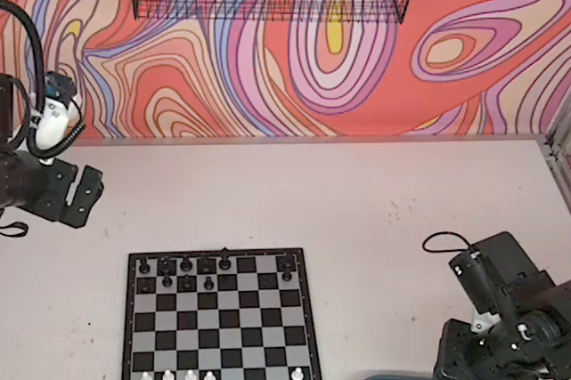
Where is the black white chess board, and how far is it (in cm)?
(213, 337), 95.6 cm
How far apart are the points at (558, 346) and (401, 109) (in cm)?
76.9
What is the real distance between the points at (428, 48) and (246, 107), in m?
0.340
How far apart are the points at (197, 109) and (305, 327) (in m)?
0.475
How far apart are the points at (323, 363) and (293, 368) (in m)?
0.052
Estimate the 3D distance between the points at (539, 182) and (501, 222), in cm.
13.8
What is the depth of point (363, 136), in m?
1.273
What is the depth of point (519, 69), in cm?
117.6
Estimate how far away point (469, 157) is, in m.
1.286
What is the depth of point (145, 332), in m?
0.966
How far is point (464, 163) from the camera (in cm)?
128.0
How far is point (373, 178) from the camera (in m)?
1.204
